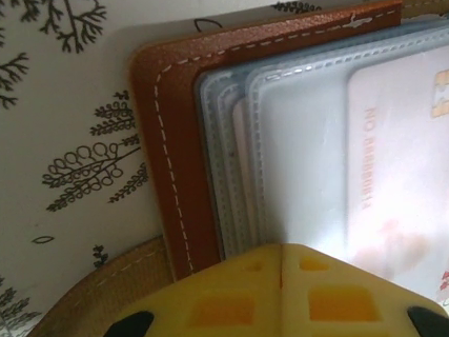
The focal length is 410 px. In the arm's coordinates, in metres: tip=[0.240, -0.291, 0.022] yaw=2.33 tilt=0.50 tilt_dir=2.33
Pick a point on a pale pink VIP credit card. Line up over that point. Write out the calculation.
Pale pink VIP credit card: at (436, 156)
Where the gripper would land: (260, 237)
Gap right in the picture ≈ 0.041 m
Gap up in the picture ≈ 0.019 m
Picture right, in the arm's axes = (cos(yaw), sin(yaw)) = (cos(2.33), sin(2.33)) = (-0.688, 0.725)
Picture up, in the arm's axes = (-sin(yaw), cos(yaw)) = (-0.725, -0.688)
Move = gap right × picture right + gap up × picture up = 0.041 × (-0.688, 0.725) + 0.019 × (-0.725, -0.688) = (-0.042, 0.017) m
Target = tip + move = (0.240, -0.291) + (-0.042, 0.017) = (0.198, -0.274) m
Distance to move = √((-0.042)² + 0.017²) = 0.045 m
Lined up before the move (within 0.02 m)? 0.045 ≥ 0.02, so no
